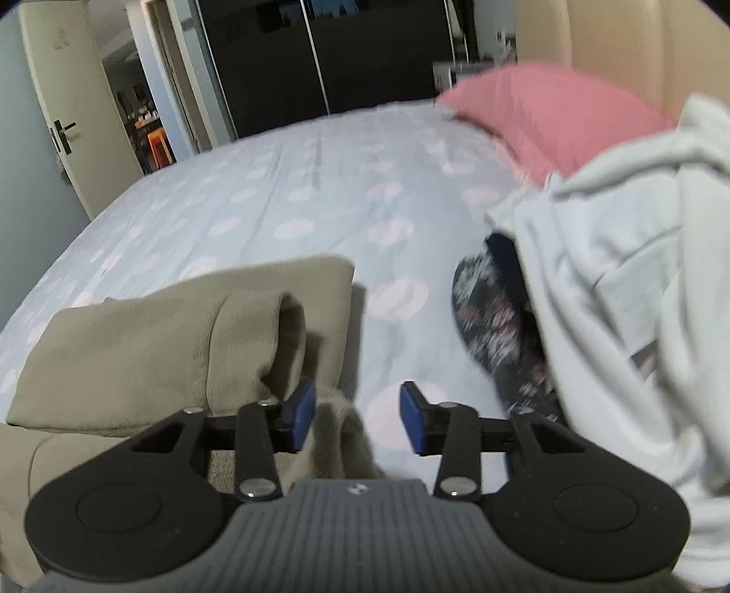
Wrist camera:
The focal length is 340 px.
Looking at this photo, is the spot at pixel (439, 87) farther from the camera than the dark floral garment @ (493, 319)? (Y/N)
Y

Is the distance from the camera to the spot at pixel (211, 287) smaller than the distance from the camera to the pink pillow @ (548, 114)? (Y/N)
Y

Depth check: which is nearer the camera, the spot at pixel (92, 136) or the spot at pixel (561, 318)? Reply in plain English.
The nearer one is the spot at pixel (561, 318).

